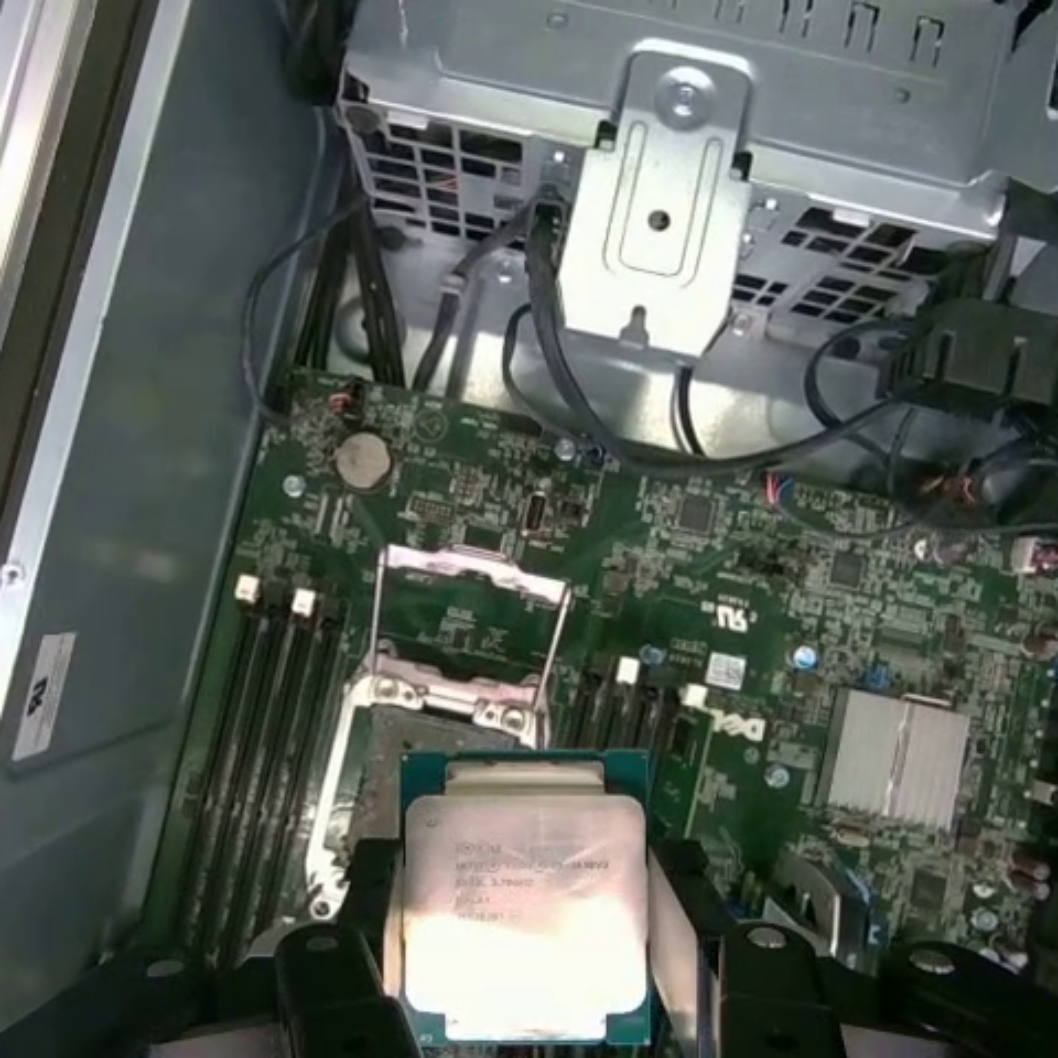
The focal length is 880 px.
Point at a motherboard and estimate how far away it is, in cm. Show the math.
Pixel: (450, 578)
Edges: (207, 651), (1026, 834)
Size in pixels = √((1026 − 207)² + (834 − 651)²) = 839 px
True size ≈ 30.2 cm
Distance from the camera = focal length × true size ÷ size in pixels = 880 × 30.2 ÷ 839 = 31.7 cm
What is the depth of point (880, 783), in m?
0.302
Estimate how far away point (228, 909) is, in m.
0.311
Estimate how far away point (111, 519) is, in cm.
21.3
